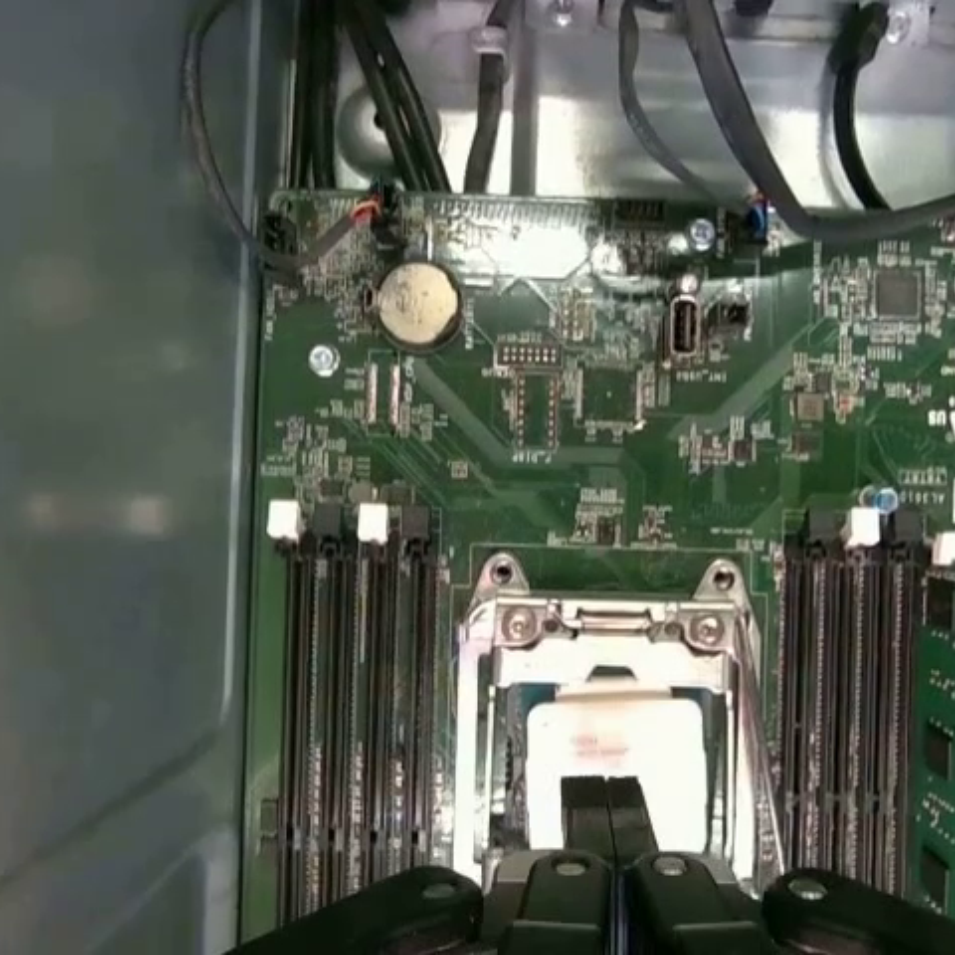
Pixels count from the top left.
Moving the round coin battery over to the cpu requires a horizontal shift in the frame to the right.
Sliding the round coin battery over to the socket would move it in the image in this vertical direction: down.
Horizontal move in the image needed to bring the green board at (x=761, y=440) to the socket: left.
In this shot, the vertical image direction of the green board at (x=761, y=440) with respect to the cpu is up.
